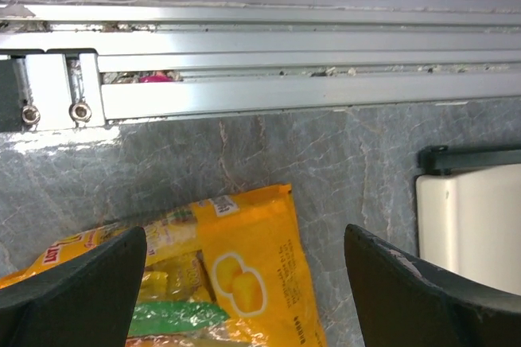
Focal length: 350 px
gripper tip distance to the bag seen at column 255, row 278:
3.4 cm.
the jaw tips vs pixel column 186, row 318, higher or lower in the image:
Higher.
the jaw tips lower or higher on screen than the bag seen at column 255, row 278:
Higher.
